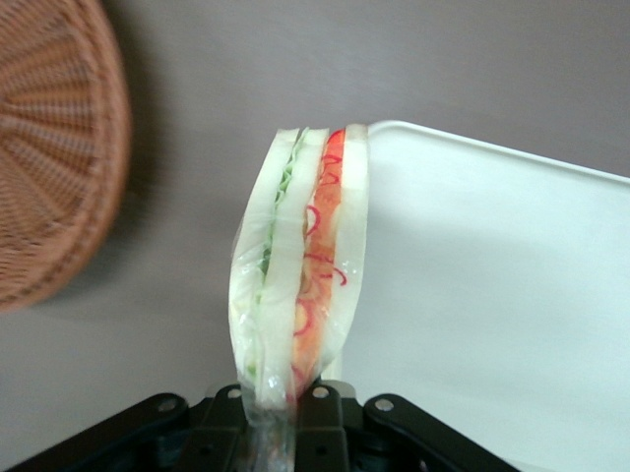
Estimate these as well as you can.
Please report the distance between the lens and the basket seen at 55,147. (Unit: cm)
27.7 cm
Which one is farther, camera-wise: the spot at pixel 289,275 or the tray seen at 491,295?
The tray seen at 491,295
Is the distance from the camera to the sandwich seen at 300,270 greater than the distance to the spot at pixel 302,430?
Yes
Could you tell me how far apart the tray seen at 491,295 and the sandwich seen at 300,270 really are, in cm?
20.9 cm
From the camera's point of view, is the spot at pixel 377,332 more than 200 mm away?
Yes
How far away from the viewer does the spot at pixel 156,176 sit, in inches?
11.4 in
